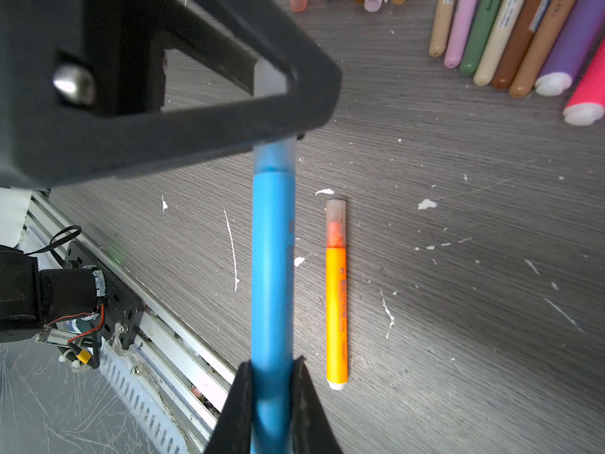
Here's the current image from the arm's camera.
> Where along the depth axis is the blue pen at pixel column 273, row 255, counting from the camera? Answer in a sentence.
Relative to the camera, the blue pen at pixel column 273, row 255 sits at a depth of 8 cm.
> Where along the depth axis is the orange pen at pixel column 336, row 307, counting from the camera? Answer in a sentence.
Relative to the camera, the orange pen at pixel column 336, row 307 sits at a depth of 19 cm.
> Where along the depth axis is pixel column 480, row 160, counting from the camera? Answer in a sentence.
Relative to the camera, pixel column 480, row 160 sits at a depth of 18 cm.
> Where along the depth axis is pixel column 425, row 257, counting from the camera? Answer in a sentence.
Relative to the camera, pixel column 425, row 257 sits at a depth of 19 cm.
